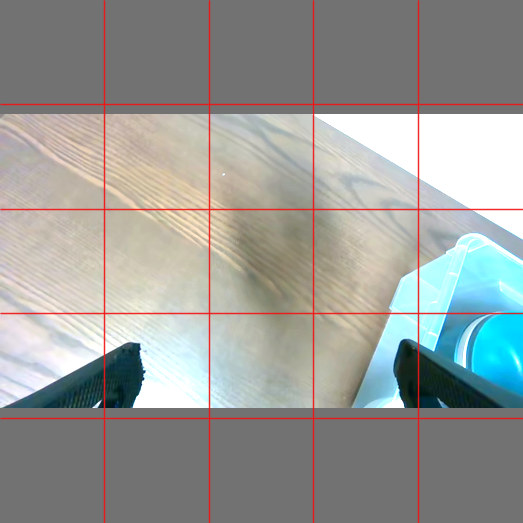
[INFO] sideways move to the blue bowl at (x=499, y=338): 30.2 centimetres right
